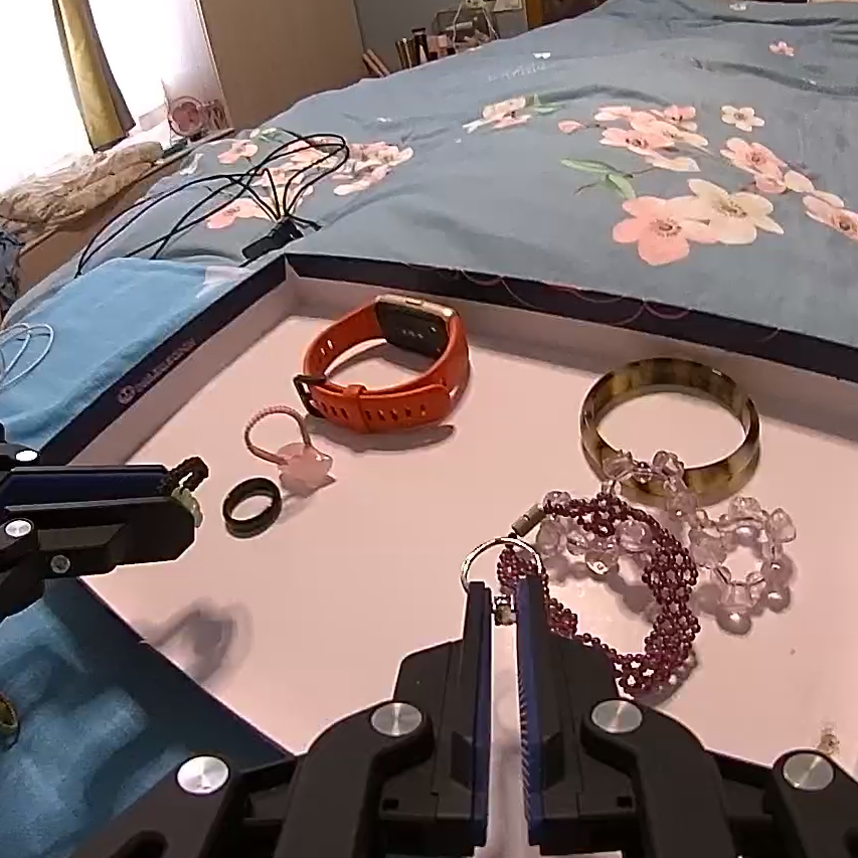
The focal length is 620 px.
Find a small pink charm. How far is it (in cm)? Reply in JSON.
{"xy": [302, 466], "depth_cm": 20.8}
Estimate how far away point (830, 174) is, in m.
0.596
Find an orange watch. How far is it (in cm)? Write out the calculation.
Position in the image: (419, 326)
Endpoints: (294, 379), (467, 350)
Size in the image = √((467 - 294)² + (379 - 350)²) = 175 px
True size ≈ 6.7 cm
Distance = focal length · true size / size in the image = 620 · 6.7 / 175 = 23.7 cm
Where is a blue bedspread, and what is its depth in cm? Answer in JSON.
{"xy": [794, 167], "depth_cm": 59.5}
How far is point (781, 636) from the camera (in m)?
0.148
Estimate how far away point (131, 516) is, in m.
0.139
